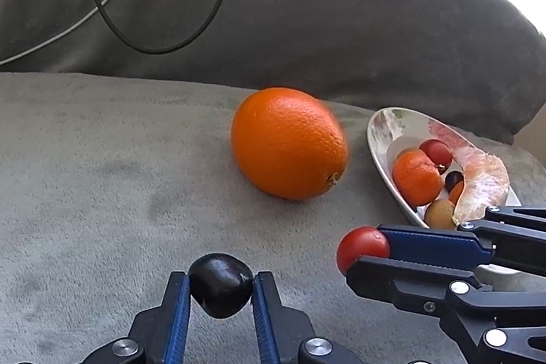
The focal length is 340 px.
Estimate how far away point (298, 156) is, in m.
0.17
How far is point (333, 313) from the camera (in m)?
0.16
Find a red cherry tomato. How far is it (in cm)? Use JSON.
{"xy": [363, 241], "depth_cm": 13.5}
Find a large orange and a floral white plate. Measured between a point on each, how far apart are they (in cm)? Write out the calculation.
Large orange: at (288, 143), depth ≈ 17.4 cm
Floral white plate: at (394, 128), depth ≈ 26.5 cm
Difference in the image plane ≈ 11.7 cm
Depth difference = 26.5 - 17.4 = 9.1 cm
Distance = √(difference in the image plane² + depth difference²) = √(11.7² + 9.1²) = 14.8 cm
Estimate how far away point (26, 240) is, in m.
0.15
